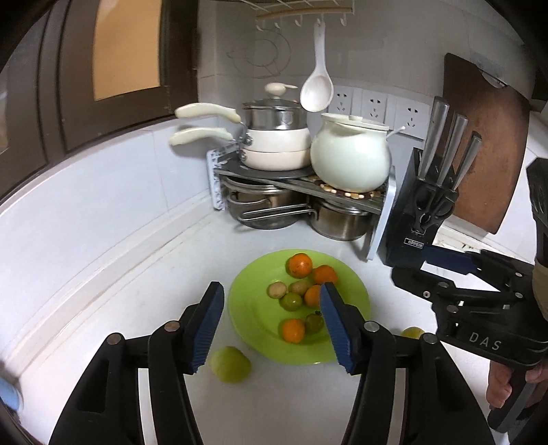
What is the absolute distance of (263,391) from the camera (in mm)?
208

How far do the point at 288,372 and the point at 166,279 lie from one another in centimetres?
27.0

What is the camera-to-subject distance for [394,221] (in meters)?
0.391

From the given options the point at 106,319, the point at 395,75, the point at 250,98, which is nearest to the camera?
the point at 106,319

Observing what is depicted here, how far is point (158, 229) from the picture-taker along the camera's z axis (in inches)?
16.05

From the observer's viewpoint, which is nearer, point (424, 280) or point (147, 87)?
point (424, 280)

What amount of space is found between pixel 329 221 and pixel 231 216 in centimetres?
24.3

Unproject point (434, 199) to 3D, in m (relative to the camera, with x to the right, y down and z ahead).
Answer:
(0.259, -0.052, 0.259)

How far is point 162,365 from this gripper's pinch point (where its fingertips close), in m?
0.087

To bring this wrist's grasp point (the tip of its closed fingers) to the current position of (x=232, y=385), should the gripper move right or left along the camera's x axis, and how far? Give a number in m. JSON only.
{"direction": "left", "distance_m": 0.049}

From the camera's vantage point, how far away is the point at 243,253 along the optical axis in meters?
0.419

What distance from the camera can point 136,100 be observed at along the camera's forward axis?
311mm

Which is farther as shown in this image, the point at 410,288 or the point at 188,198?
the point at 188,198

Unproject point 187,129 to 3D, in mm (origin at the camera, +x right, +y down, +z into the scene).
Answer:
(-164, -199, 353)

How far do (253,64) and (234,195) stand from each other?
330mm

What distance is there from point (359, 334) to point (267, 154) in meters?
0.382

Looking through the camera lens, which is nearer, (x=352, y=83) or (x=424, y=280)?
(x=424, y=280)

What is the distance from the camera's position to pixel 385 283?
35.0 centimetres

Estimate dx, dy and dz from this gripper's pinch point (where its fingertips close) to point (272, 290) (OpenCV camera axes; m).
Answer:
(0.002, 0.055, 0.186)

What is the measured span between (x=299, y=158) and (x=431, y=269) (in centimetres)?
38.2

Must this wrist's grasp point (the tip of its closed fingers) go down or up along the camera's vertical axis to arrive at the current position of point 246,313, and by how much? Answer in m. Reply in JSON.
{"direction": "down", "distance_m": 0.083}

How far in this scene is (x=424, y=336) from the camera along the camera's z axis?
6.0 cm

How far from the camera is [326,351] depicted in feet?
0.785

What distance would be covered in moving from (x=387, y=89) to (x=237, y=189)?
0.419m

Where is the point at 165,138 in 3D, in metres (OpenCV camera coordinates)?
(-0.215, -0.191, 0.359)

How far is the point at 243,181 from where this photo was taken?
427 mm

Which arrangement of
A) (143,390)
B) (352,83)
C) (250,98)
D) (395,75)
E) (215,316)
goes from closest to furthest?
1. (215,316)
2. (143,390)
3. (395,75)
4. (352,83)
5. (250,98)
